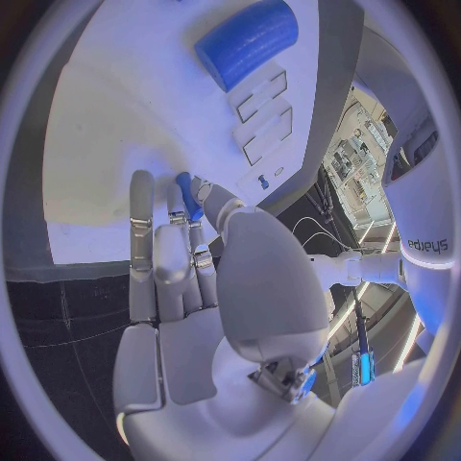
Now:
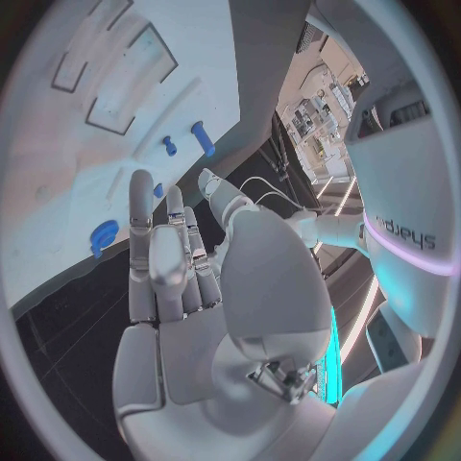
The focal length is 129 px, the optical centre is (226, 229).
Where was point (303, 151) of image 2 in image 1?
[343, 194]
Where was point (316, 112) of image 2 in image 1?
[354, 153]
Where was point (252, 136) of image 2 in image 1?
[304, 181]
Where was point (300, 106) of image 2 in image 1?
[338, 147]
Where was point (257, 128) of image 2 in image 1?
[309, 174]
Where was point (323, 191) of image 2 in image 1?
[365, 236]
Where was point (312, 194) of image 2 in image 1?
[354, 240]
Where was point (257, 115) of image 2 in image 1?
[311, 164]
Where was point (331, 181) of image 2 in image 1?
[373, 226]
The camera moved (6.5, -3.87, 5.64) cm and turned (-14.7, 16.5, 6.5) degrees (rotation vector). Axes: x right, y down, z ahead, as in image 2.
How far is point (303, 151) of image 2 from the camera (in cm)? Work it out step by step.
Match in image 1: (343, 194)
Lens distortion: too large to triangulate
Depth ≈ 275.5 cm
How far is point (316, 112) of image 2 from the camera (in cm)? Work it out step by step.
Match in image 1: (354, 153)
Lens distortion: too large to triangulate
Depth ≈ 210.4 cm
